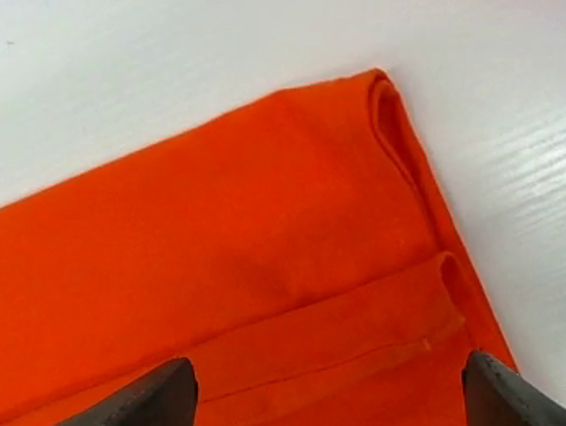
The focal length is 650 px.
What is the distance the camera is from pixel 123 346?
10.57 inches

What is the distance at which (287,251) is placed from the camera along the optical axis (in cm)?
25.1

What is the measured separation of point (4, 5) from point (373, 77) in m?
0.161

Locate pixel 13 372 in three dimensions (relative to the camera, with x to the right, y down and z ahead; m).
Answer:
(-0.114, 0.068, 0.281)

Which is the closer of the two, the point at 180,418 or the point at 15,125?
the point at 180,418

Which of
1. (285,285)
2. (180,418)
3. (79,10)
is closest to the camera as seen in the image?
(180,418)

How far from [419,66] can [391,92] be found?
0.016 metres

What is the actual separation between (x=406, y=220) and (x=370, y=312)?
0.037 meters

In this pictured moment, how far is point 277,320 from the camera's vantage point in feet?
0.827

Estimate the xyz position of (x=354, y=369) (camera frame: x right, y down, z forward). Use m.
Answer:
(0.027, 0.059, 0.240)

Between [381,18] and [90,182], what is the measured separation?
133mm

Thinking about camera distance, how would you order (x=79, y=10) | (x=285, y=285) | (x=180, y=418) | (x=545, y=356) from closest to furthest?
(x=180, y=418), (x=545, y=356), (x=285, y=285), (x=79, y=10)

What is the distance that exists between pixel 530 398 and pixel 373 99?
0.144m

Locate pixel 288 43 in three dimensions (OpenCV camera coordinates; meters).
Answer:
(0.003, -0.064, 0.255)

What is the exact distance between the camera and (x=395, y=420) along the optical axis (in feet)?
0.782

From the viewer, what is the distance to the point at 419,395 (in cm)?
23.6

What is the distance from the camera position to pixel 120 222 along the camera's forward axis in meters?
0.270

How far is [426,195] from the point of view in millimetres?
236

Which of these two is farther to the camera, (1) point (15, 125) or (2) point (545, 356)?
(1) point (15, 125)

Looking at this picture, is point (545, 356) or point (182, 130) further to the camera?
point (182, 130)

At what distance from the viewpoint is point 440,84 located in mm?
239

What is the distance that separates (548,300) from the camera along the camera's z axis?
8.94 inches

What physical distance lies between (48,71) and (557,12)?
20.0 cm
